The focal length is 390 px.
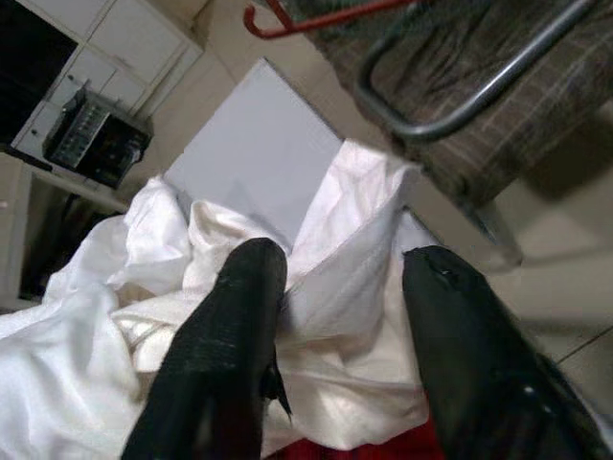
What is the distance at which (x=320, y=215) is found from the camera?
0.18 m

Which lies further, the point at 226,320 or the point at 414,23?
the point at 414,23

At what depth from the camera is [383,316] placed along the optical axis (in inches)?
4.18

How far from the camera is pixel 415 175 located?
13.5 centimetres

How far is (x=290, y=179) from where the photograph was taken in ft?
0.72

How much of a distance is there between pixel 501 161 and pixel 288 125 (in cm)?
35.9

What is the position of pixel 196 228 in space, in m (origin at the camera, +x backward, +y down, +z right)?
(-0.232, -0.001, -0.067)

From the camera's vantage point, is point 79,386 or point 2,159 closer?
point 79,386

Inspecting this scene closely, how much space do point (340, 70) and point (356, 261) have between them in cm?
66.9

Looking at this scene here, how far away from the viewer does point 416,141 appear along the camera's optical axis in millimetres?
515

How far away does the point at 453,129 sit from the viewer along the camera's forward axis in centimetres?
48.9

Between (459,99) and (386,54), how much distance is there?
0.17 m

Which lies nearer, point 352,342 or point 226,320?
point 226,320

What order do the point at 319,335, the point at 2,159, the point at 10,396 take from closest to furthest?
the point at 319,335 < the point at 10,396 < the point at 2,159

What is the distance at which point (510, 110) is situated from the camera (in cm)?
46.5

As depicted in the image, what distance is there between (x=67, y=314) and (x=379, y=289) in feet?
0.53

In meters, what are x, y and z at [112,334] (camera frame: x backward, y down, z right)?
(-0.169, 0.046, -0.086)

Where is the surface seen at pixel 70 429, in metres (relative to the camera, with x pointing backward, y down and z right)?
(-0.141, 0.073, -0.087)

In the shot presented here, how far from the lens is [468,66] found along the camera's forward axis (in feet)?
1.68

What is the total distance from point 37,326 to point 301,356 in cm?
16.3

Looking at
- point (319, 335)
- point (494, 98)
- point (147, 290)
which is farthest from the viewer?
point (494, 98)

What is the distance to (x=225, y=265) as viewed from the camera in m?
0.08

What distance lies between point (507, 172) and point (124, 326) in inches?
19.45
